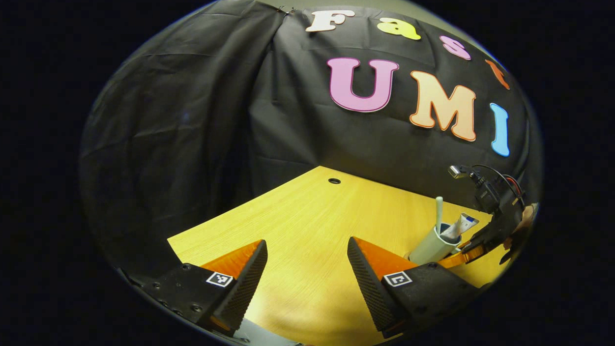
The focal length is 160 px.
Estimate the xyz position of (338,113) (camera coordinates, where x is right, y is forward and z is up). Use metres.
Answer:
(0.127, 0.592, 0.275)

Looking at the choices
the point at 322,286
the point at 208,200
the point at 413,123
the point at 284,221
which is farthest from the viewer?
the point at 208,200

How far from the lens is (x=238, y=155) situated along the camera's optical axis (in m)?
0.743

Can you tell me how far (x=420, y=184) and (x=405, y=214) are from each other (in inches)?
8.52

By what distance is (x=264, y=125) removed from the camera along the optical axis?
0.696m

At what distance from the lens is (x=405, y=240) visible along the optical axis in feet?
0.976

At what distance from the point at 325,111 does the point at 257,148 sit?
392mm

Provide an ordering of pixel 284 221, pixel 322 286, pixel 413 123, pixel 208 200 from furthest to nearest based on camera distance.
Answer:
pixel 208 200, pixel 413 123, pixel 284 221, pixel 322 286

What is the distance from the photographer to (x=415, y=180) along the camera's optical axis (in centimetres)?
53.3

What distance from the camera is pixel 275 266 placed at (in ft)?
0.730

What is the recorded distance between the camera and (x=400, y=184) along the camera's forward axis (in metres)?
0.568

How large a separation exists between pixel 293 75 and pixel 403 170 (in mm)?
685

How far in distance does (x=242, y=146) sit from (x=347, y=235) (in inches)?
26.69

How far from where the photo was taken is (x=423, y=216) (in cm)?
40.3

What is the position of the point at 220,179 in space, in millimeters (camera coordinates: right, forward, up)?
(-418, 678, -32)

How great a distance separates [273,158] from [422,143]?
664 millimetres

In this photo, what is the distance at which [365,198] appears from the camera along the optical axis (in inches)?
19.79

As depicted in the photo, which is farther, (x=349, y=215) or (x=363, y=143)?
(x=363, y=143)

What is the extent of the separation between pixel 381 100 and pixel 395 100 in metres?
0.058

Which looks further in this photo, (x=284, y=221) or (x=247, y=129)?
(x=247, y=129)

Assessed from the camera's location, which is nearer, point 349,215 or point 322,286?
point 322,286

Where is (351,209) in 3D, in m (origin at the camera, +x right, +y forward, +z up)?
(0.126, 0.431, -0.118)

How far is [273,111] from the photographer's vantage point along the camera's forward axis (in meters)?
0.691
